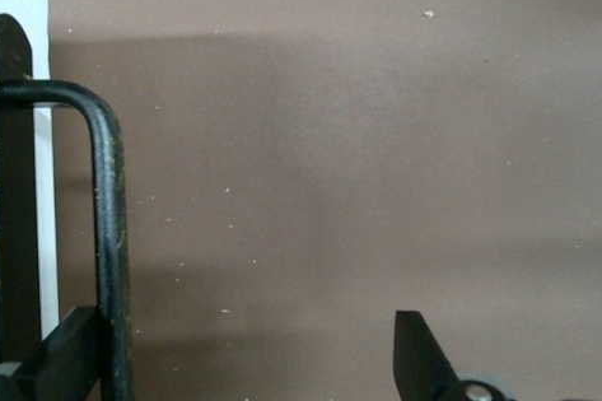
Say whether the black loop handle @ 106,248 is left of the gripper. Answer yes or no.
Yes
